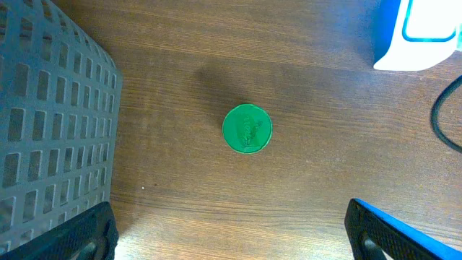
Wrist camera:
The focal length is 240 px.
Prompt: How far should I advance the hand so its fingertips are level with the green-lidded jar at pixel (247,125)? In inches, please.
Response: Around 8.3 inches.

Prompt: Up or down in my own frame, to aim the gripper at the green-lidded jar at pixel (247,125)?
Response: Down.

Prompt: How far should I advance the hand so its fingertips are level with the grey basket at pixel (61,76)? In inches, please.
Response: Around 6.7 inches.

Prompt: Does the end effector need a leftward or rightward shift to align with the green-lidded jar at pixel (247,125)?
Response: Right.

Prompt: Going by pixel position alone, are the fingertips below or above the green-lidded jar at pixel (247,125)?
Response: Below.

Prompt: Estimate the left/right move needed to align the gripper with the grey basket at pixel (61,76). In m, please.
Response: Left 0.176 metres.

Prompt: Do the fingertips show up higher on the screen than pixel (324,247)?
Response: Yes.

